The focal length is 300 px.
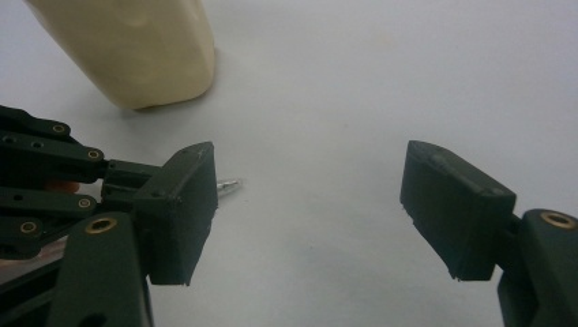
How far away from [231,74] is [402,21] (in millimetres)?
155

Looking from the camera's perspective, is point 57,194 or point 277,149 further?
point 277,149

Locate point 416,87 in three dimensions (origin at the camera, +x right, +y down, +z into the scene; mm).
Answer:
(92, -54, 213)

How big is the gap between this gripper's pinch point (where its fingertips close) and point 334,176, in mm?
73

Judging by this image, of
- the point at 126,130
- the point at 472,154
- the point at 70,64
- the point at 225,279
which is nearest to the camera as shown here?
the point at 225,279

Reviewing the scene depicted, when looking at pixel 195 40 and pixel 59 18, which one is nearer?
pixel 59 18

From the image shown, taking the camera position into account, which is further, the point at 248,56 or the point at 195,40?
the point at 248,56

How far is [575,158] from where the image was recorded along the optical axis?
17.1 cm

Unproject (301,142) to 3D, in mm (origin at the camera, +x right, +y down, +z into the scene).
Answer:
(9, -14, 199)

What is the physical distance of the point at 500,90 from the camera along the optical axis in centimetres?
20.4

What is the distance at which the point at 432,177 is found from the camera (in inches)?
3.30

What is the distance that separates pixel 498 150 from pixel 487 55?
3.52 inches

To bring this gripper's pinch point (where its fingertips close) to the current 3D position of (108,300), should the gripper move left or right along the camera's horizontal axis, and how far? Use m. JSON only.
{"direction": "left", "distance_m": 0.040}

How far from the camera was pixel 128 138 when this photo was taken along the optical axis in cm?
21.8

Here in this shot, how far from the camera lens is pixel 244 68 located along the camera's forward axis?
0.804 feet

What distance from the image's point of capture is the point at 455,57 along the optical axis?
8.87 inches

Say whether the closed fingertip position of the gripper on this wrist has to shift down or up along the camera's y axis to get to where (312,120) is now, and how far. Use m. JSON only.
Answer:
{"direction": "up", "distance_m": 0.036}

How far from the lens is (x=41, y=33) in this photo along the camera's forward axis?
311 mm

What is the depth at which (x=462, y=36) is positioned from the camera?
23.7cm

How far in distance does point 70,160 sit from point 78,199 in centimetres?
4.3

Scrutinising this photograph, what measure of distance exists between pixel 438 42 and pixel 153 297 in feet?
0.876

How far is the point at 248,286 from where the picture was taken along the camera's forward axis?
0.154 meters

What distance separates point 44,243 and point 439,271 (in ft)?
0.576

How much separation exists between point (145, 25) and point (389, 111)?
0.532 ft

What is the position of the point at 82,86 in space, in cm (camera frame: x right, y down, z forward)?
(-18.0, -6.7, 25.6)

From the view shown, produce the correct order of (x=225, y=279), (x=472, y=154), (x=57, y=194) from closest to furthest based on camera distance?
(x=57, y=194) < (x=225, y=279) < (x=472, y=154)

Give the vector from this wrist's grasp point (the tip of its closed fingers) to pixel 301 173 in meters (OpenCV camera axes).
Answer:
(0.000, 0.000, 0.074)
